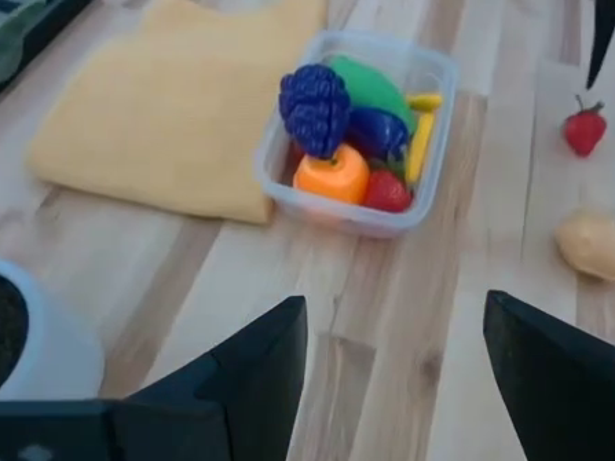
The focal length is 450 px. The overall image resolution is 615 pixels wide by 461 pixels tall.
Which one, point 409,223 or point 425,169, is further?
point 425,169

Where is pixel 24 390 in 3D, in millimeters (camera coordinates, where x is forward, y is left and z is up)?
(213, 127, -72)

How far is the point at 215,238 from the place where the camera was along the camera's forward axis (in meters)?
0.33

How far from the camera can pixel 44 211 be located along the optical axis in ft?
1.12

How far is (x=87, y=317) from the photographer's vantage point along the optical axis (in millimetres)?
302

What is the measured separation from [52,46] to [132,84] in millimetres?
129

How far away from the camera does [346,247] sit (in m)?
0.33

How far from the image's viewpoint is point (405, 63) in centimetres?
36.9

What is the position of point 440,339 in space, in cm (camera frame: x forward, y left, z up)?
(29.2, -9.0, -7.3)

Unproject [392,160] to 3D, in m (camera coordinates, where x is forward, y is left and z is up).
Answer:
(0.311, -0.061, 0.049)

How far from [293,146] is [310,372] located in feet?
0.52

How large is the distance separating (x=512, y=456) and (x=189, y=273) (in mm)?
239

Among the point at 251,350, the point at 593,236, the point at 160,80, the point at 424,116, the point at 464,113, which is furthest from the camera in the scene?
the point at 464,113

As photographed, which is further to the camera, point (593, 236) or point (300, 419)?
point (593, 236)

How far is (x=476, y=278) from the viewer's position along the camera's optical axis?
0.31 meters

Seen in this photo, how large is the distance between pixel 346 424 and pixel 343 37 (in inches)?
11.63

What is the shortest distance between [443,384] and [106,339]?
0.710 feet

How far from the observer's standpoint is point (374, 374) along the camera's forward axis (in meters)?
0.28

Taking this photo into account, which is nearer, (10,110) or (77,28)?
(10,110)

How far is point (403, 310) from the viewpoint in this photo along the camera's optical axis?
0.991ft

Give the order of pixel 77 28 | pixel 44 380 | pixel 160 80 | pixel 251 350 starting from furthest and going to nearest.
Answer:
1. pixel 77 28
2. pixel 160 80
3. pixel 44 380
4. pixel 251 350

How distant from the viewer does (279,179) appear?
0.32 m

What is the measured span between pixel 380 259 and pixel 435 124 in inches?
4.27
